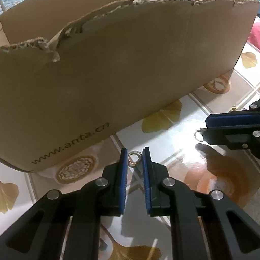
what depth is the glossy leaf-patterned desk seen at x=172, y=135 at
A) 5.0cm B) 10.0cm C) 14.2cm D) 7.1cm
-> C
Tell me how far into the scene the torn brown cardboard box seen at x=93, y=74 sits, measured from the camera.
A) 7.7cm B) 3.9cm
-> A
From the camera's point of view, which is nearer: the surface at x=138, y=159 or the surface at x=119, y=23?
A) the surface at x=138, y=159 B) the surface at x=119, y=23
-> B
